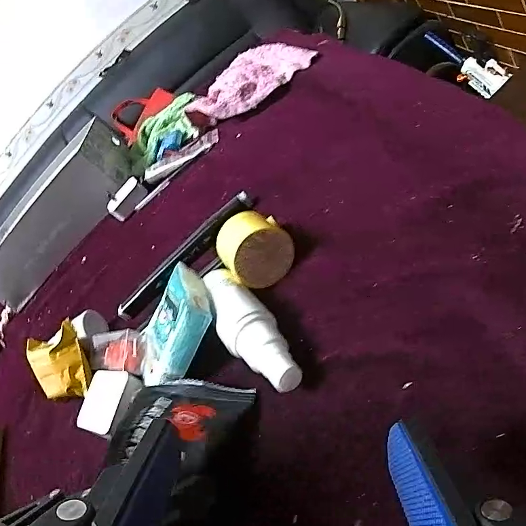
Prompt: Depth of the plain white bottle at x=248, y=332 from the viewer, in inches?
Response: Roughly 8.3 in from the viewpoint.

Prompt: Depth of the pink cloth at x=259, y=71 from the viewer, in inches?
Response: Roughly 16.3 in from the viewpoint.

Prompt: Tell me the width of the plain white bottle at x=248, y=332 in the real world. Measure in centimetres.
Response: About 2.9 cm across.

